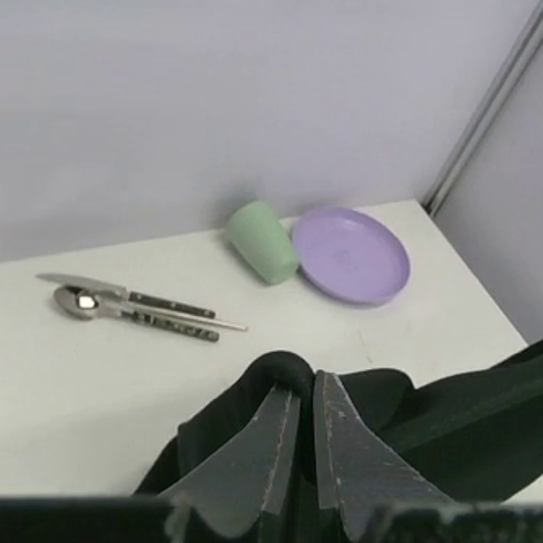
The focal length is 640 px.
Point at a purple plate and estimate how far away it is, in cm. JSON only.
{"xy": [354, 260], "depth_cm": 102.5}
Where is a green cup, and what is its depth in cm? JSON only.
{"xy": [256, 232], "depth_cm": 91.8}
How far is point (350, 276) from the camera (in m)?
1.00
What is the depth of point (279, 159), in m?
0.92
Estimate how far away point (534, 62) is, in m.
1.00
